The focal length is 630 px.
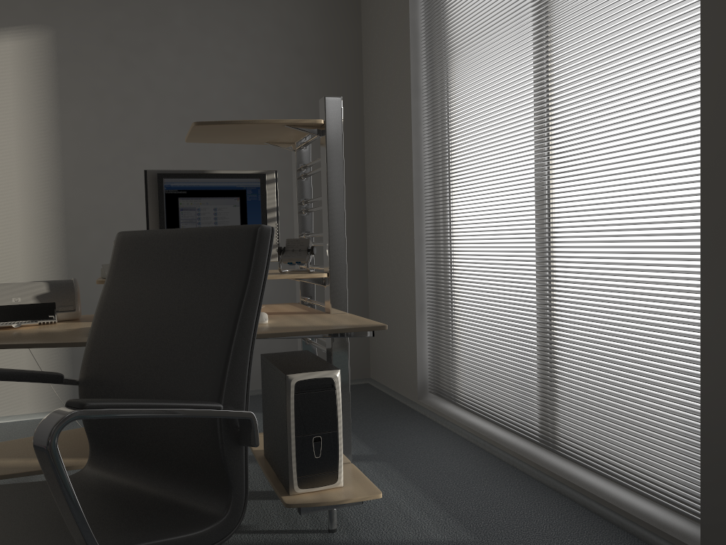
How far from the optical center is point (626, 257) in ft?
7.26

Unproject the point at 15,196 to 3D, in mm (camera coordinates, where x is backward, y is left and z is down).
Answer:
(-3704, 2044, -445)

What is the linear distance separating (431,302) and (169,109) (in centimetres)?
205

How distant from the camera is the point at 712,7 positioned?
5.82ft

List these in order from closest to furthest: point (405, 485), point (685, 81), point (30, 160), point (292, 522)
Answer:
point (685, 81) → point (292, 522) → point (405, 485) → point (30, 160)

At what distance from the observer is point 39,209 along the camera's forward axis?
3.75 meters

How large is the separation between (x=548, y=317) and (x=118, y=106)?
2868 mm

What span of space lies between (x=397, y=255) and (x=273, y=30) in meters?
1.72

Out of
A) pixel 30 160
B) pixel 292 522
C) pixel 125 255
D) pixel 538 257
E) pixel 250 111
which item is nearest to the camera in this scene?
pixel 125 255

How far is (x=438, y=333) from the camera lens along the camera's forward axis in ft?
11.9

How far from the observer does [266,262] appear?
1.26m

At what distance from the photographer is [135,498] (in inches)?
50.6

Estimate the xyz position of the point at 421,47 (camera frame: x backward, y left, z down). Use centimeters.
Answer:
(-369, -34, -132)

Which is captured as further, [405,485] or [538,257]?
[538,257]

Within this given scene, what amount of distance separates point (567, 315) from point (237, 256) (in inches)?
66.6

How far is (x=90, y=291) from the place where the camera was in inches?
152

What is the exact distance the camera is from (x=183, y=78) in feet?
13.1

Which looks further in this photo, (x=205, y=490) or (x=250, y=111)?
(x=250, y=111)

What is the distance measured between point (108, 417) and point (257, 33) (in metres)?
3.71

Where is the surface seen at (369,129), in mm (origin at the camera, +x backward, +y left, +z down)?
(-4334, -46, -985)

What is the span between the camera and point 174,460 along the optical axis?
127 cm

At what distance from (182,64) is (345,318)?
252 centimetres

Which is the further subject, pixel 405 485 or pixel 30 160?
pixel 30 160
